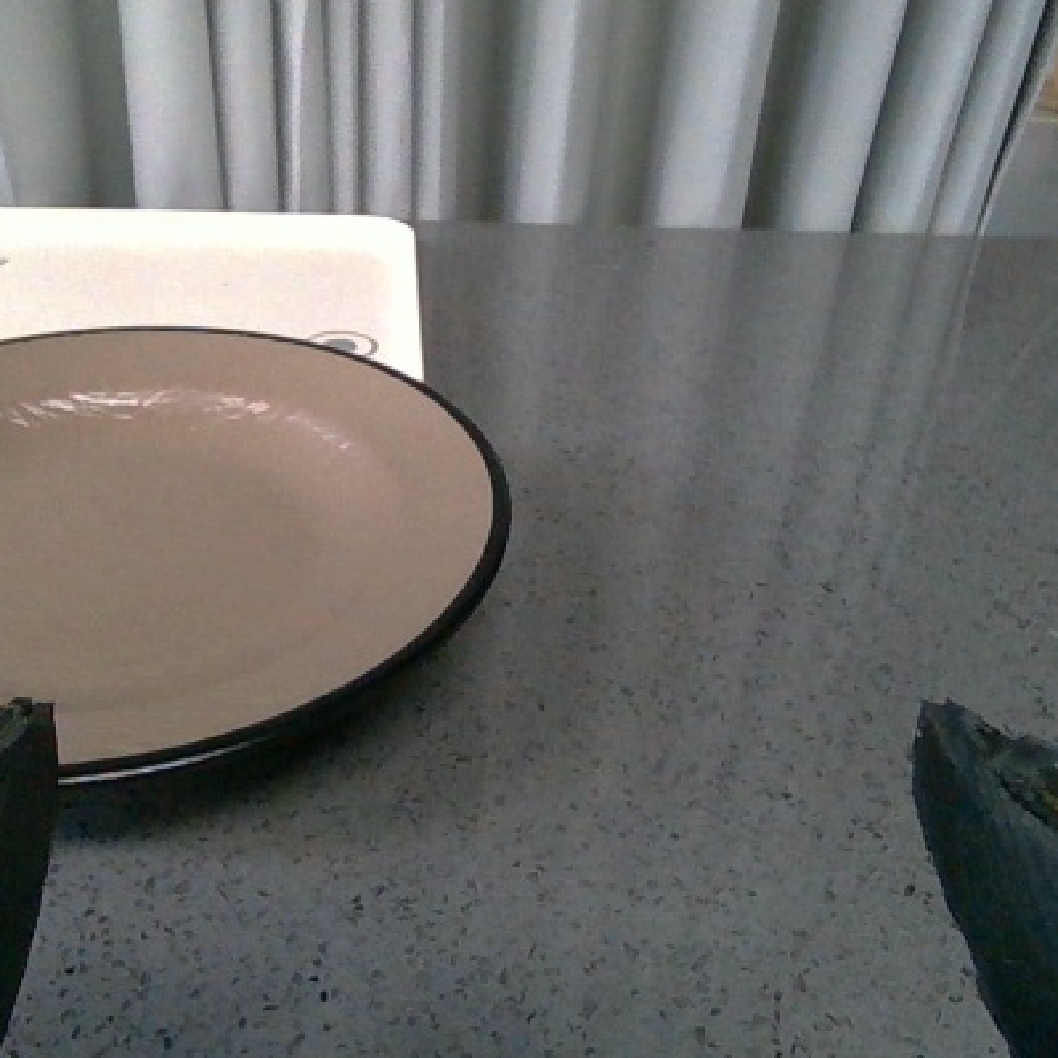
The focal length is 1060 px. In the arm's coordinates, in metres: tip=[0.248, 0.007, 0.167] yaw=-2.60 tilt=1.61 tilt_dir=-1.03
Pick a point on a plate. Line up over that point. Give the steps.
Plate: at (168, 534)
Spot straight below the gripper: below the picture
Error right in the picture ≈ -0.077 m
Error up in the picture ≈ 0.213 m
Picture right, in the arm's axes = (cos(yaw), sin(yaw)) = (cos(-2.60), sin(-2.60)) = (-0.857, -0.516)
Picture up, in the arm's axes = (-sin(yaw), cos(yaw)) = (0.516, -0.857)
Move = error right × picture right + error up × picture up = -0.077 × (-0.857, -0.516) + 0.213 × (0.516, -0.857) = (0.176, -0.143) m
Goal = tip + move = (0.248, 0.007) + (0.176, -0.143) = (0.424, -0.136) m
Length of the move = √(0.176² + (-0.143)²) = 0.227 m
Lined up before moving (within 0.02 m)? 0.227 ≥ 0.02, so no
